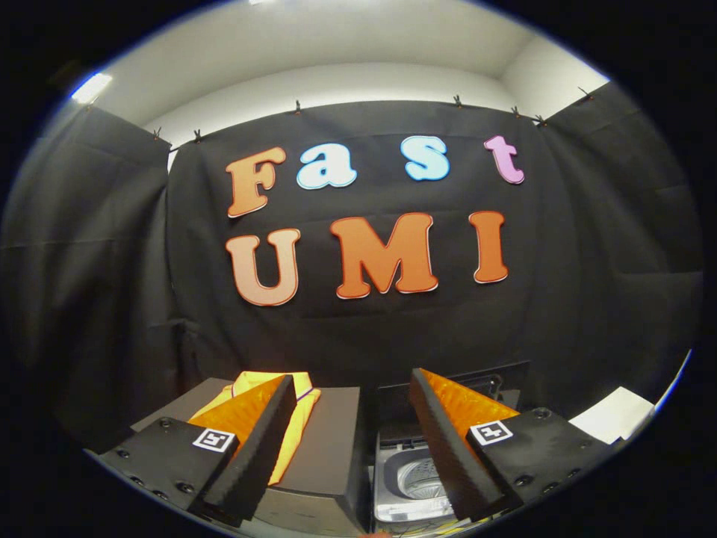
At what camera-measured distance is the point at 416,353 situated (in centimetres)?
86.1

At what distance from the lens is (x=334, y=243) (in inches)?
34.09

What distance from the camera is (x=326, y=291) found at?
0.865 metres

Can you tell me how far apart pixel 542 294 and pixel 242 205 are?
1.394 meters

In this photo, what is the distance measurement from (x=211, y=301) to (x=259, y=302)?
0.235 metres

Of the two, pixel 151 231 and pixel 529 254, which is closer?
pixel 151 231

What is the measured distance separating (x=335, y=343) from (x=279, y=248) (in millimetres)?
460

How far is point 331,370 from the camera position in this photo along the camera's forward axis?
2.836ft

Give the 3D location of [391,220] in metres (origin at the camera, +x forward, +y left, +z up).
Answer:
(0.868, -0.123, 0.207)

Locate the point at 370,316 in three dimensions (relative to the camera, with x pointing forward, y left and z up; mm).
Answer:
(865, -43, -199)

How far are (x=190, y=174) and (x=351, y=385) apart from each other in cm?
131.0

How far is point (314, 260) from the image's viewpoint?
2.839 feet

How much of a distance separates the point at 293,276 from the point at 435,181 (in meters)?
0.699

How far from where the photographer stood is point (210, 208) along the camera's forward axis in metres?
0.875

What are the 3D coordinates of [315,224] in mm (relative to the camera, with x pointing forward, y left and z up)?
(868, 158, 189)

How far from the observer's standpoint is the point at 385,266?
864mm

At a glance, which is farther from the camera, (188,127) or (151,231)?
(188,127)

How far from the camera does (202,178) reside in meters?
0.874

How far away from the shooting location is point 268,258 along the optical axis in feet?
2.841

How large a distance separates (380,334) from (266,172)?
0.876 m
